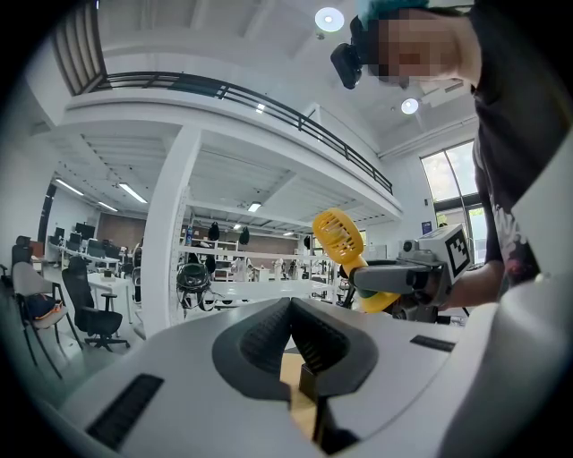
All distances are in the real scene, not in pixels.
[request] what is distance between pixel (222, 175) and pixel (181, 168)
[reply] 4.9 ft
[request] What depth does the camera see pixel (346, 165) at?
[reply] 6.6 ft
[request] What is the distance between the camera and pixel (218, 295)?
[reply] 3.6 ft
[request] I need the depth offset of pixel (399, 136) relative to pixel (265, 185), please.
[reply] 2.0 ft
